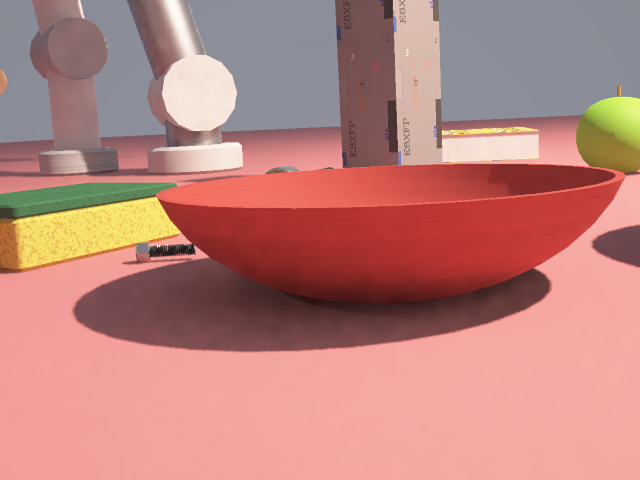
Question: How far is it from point (151, 169) over to the book at (490, 144)? (in centimeters) Roughly is fine. Reply in plain English.
Answer: Estimated: 43 centimetres.

Question: Along the viewing direction, how far away is the book at (490, 144)? (in centimeters) Roughly is fine. Reply in plain English.
Answer: Roughly 94 centimetres from the viewpoint.

Question: Quick one: how much further out is point (370, 130) than the sponge at (79, 222)? (in centimeters) Roughly is fine. Reply in plain English.
Answer: About 36 centimetres.

Question: Compare the bolt at (162, 251) with the bowl at (392, 234): which one is closer to the camera? Reply in plain English.
Answer: The bowl is the nearer one.

Question: Is the distance from the camera to point (163, 475) greater than the distance to point (399, 356)?
Answer: No

Question: For the log: distance between the sponge at (79, 222) and the bowl at (392, 234)? (in centimeters) Roughly is fine. Reply in plain English.
Answer: That's roughly 21 centimetres.

